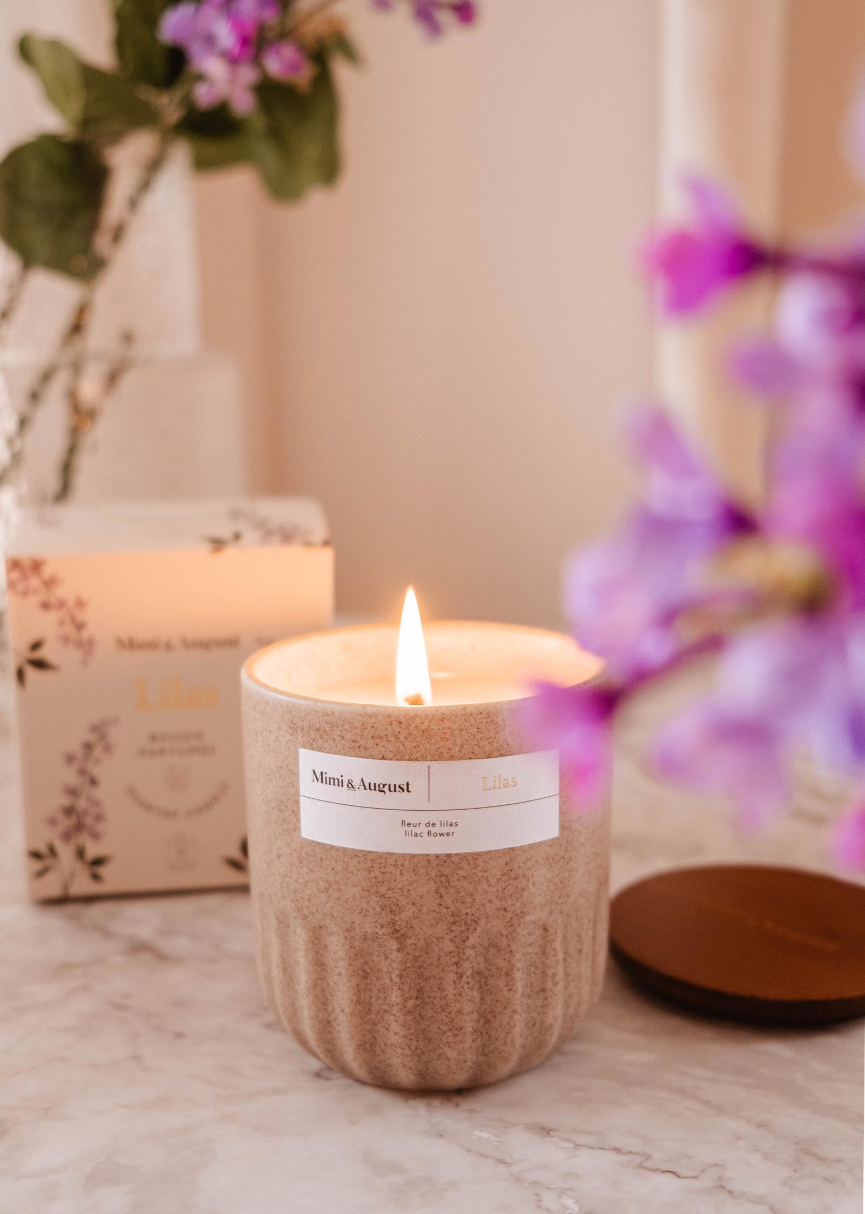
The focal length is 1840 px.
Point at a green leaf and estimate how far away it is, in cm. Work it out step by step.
Position in the image: (86, 91)
Edges: (20, 44), (138, 129)
Span in pixels = sqrt((138 - 20)^2 + (129 - 44)^2) = 145 px
Actual span: about 5.2 cm
Depth = focal length * actual span / span in pixels = 1840 * 5.2 / 145 = 66.0 cm
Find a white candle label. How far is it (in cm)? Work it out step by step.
Position in the image: (430, 801)
Edges: (301, 804), (557, 801)
Span in pixels = sqrt((557 - 301)^2 + (804 - 801)^2) = 256 px
Actual span: about 6.0 cm
Depth = focal length * actual span / span in pixels = 1840 * 6.0 / 256 = 43.1 cm
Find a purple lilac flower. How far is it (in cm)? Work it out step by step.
Position in the image: (700, 252)
Edges: (664, 309), (730, 204)
Span in pixels = sqrt((730 - 664)^2 + (309 - 204)^2) = 124 px
Actual span: about 1.7 cm
Depth = focal length * actual span / span in pixels = 1840 * 1.7 / 124 = 25.2 cm
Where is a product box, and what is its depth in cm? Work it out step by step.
Position in the image: (148, 680)
Edges: (90, 895), (199, 505)
Span in pixels = sqrt((199 - 90)^2 + (895 - 505)^2) = 405 px
Actual span: about 12.7 cm
Depth = focal length * actual span / span in pixels = 1840 * 12.7 / 405 = 57.7 cm
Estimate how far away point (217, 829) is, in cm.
58.7
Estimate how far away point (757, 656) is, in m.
0.25
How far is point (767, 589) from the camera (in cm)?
25.7
